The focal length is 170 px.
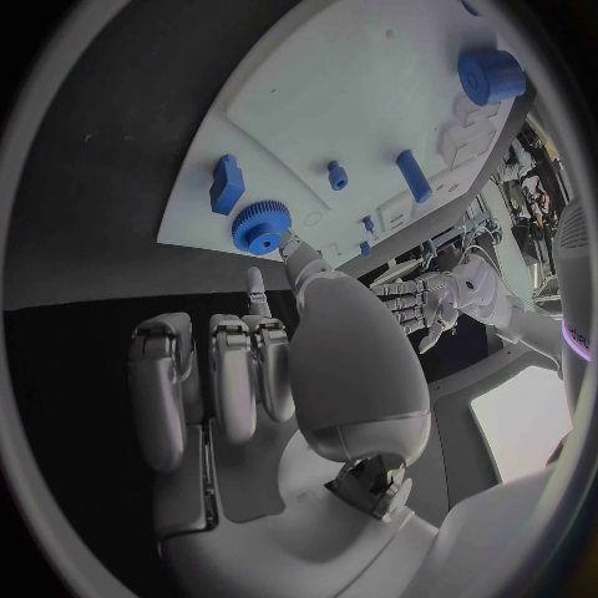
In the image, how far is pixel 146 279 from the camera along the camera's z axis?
153 millimetres

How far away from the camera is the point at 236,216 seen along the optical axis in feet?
0.43

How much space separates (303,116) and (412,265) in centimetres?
170.5

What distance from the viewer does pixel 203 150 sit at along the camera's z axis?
0.07 m

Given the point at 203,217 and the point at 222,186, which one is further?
the point at 203,217

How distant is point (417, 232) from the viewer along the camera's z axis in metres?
0.40

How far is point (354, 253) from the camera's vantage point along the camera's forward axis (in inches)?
14.05

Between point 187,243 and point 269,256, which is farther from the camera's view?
point 269,256

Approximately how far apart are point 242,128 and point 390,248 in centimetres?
51.6

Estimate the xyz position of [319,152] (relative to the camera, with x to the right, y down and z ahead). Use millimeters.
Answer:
(15, -73, 90)

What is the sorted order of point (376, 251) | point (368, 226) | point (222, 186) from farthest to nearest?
1. point (376, 251)
2. point (368, 226)
3. point (222, 186)

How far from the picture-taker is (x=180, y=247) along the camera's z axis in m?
0.14

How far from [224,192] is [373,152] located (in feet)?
0.35

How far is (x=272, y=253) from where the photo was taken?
217 millimetres

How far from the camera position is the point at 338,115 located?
0.07 metres

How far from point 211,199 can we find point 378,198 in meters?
0.19

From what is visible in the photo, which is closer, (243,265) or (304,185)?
(304,185)

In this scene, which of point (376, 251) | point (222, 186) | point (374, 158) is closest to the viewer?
point (222, 186)

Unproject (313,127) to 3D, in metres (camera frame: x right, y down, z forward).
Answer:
(0.010, -0.075, 0.073)

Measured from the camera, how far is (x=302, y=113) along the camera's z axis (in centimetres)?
6.5

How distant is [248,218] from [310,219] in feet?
0.27

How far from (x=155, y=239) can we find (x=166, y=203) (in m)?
0.04

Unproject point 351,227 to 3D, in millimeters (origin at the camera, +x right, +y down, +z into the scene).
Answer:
(86, -86, 236)
